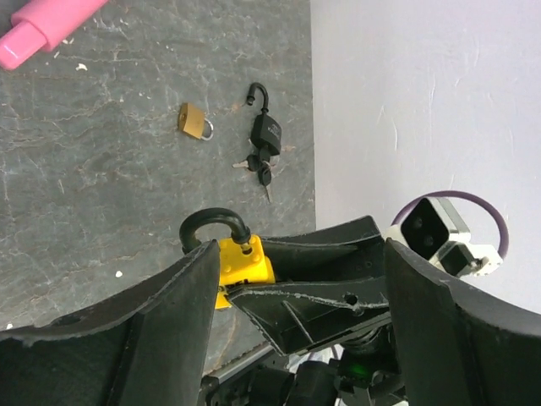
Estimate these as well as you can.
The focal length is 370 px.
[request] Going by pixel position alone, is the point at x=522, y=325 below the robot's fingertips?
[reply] yes
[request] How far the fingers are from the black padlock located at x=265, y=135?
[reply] ~44.8 cm
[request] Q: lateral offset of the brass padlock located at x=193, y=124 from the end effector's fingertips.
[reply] 13.9 cm to the left
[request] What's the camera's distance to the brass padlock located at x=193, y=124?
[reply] ~45.3 cm
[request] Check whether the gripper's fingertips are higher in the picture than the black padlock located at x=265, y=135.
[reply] no
